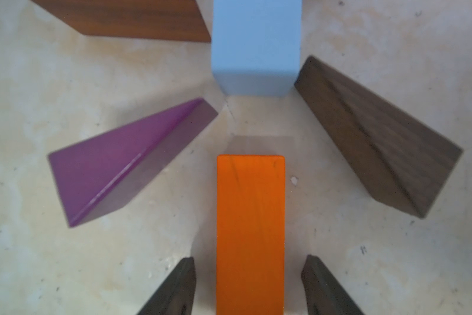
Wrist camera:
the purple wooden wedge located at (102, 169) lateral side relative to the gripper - Left
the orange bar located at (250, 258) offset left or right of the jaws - Left by 0.1 cm
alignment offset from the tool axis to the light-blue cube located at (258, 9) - Right by 0.2 cm, then up by 9.7 cm
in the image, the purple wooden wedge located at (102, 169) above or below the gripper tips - Above
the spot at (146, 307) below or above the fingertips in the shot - Below
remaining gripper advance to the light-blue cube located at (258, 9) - 2.1 cm
